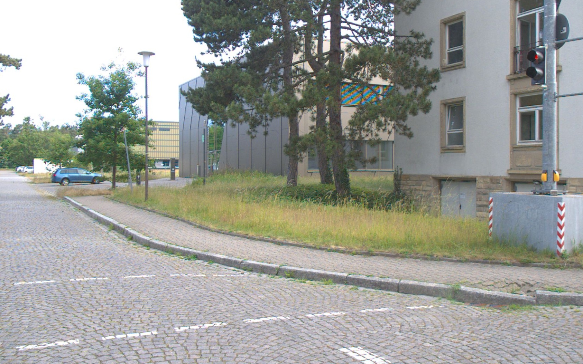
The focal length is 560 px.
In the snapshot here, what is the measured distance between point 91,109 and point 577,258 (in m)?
26.2

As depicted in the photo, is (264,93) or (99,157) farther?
(99,157)

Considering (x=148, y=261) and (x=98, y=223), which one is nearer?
(x=148, y=261)

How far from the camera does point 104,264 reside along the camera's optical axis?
30.5 feet

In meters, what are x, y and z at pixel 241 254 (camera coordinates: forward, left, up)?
(10.23, 0.92, -1.26)

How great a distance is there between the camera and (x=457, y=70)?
79.5 ft

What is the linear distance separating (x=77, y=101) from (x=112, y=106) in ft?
7.35

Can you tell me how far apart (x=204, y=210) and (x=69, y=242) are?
4334mm

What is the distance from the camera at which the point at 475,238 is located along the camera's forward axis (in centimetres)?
1001

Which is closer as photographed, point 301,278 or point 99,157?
point 301,278

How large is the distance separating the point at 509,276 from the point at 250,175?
30080 mm

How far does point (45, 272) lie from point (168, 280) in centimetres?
207

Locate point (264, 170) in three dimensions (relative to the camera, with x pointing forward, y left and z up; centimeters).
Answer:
(4237, 205, 84)

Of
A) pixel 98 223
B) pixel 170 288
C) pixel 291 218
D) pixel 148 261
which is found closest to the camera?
pixel 170 288

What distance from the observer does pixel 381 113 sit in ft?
66.7

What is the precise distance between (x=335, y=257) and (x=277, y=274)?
47.4 inches

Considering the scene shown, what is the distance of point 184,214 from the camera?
611 inches

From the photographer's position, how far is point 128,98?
30.9m

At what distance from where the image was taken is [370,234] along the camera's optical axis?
10707mm

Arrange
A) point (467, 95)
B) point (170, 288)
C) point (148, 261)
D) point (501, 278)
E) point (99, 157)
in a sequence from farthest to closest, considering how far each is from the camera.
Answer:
point (99, 157), point (467, 95), point (148, 261), point (501, 278), point (170, 288)

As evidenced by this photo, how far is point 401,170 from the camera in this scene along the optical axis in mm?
27862

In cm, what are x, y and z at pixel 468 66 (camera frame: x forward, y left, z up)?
(2370, -751, 469)

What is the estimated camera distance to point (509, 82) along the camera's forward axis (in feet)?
72.7
